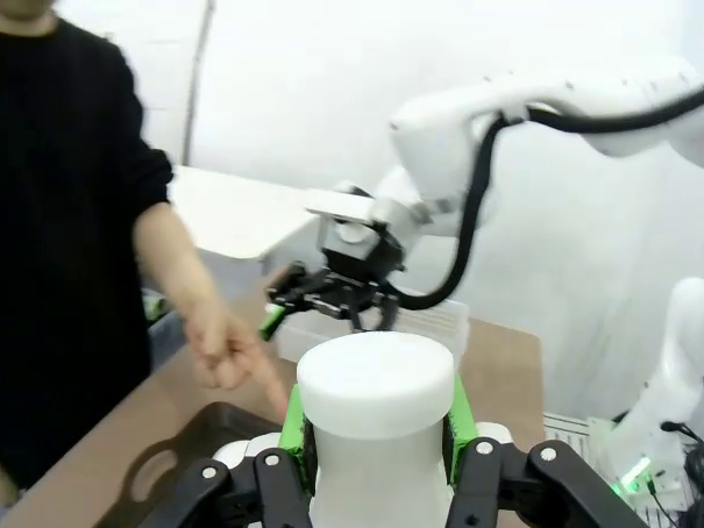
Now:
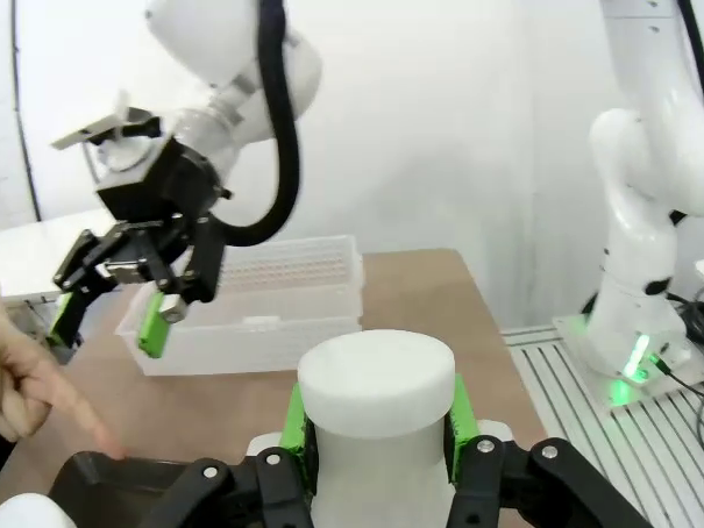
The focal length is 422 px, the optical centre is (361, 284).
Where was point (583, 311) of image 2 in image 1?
[614, 420]
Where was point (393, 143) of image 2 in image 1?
[520, 214]
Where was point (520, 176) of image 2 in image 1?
[615, 279]
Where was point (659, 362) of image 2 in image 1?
[650, 482]
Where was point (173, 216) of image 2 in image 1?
[371, 283]
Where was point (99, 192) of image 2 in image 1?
[325, 249]
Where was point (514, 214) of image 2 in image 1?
[598, 310]
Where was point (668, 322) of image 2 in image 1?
[671, 455]
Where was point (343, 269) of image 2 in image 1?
[453, 327]
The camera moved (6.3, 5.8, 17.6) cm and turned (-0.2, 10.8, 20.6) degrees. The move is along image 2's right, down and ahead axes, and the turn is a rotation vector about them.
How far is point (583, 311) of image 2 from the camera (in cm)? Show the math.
Same point in image 1: (614, 420)
Lens distortion: too large to triangulate
Depth by eye ≈ 71.3 cm
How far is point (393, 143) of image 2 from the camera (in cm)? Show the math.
Same point in image 1: (520, 214)
Lens distortion: too large to triangulate
Depth by eye ≈ 123.1 cm
